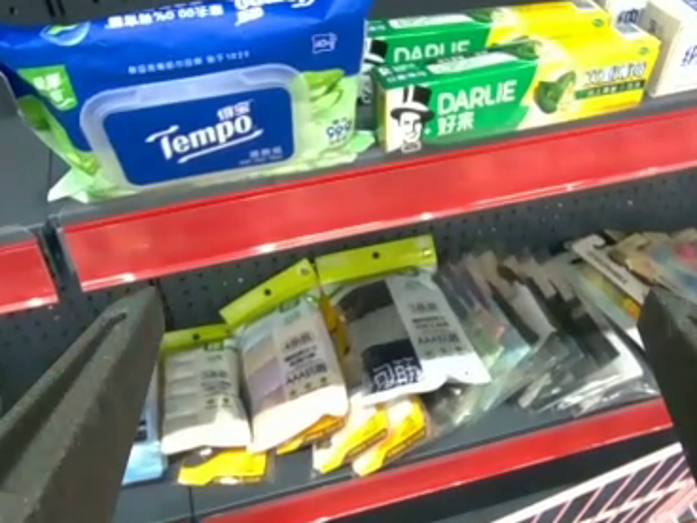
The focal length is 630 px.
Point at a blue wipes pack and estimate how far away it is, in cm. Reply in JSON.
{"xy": [194, 91], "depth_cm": 28.9}
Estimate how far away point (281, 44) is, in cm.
28.3
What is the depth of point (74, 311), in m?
0.748
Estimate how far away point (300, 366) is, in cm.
68.1
